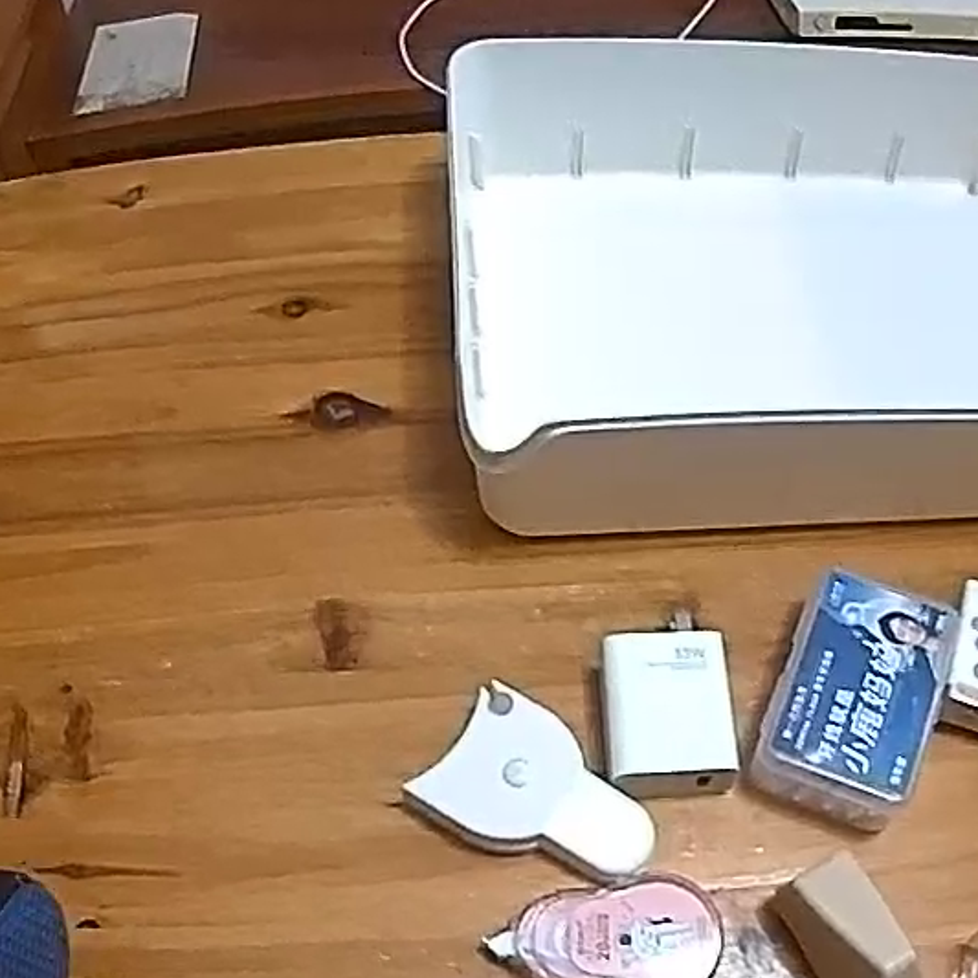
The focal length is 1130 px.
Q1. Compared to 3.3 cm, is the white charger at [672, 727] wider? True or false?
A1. true

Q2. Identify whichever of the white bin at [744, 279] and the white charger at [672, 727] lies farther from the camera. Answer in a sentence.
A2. It would be the white bin.

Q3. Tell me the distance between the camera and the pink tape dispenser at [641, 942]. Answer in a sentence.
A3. That's 35.5 cm.

